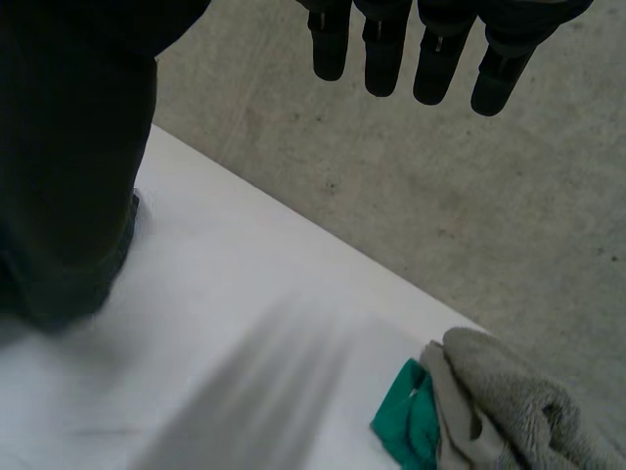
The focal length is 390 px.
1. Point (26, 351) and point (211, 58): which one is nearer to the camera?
point (26, 351)
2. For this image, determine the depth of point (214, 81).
69.3 centimeters
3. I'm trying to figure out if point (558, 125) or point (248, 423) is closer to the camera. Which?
point (248, 423)
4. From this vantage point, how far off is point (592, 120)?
54.2 centimeters
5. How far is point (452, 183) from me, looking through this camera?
62.1 centimeters
